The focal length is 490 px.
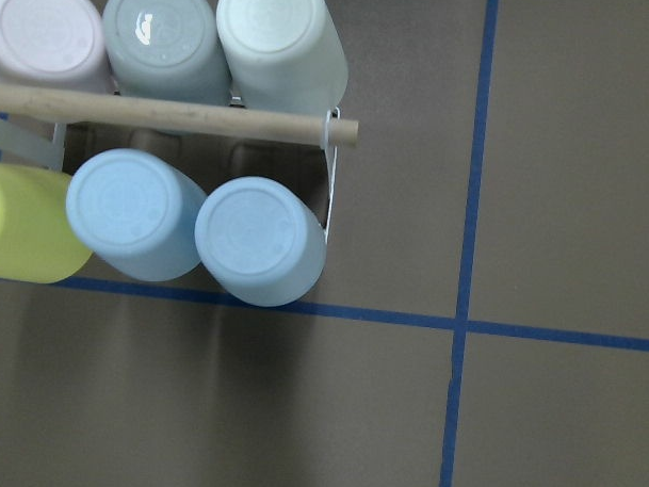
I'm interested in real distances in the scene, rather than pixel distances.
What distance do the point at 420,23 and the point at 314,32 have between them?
7.93 inches

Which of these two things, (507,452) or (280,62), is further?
(507,452)

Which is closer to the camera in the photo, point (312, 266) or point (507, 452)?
point (312, 266)

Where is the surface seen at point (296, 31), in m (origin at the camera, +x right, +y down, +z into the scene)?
(-0.014, -0.108, 0.250)

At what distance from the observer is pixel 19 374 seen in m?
0.399

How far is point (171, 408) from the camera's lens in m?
0.396

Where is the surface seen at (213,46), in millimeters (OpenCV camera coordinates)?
(-58, -104, 260)

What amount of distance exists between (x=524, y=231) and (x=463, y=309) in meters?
0.082

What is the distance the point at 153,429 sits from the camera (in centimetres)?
39.5

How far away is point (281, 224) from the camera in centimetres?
24.3

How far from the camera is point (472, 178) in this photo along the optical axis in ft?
1.335

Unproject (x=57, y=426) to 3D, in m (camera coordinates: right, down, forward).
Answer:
(-0.214, 0.147, 0.396)

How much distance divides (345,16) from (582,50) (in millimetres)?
202

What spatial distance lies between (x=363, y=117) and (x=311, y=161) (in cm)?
5.7

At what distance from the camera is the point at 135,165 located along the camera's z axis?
24.8 cm

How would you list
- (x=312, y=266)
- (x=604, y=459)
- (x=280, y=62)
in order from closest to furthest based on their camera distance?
(x=280, y=62), (x=312, y=266), (x=604, y=459)

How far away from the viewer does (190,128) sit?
234 mm

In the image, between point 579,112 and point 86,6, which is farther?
point 579,112

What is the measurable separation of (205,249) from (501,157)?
27.5cm

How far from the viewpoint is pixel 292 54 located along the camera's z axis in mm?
252

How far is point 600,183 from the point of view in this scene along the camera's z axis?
1.331ft

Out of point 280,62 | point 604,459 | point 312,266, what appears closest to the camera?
point 280,62
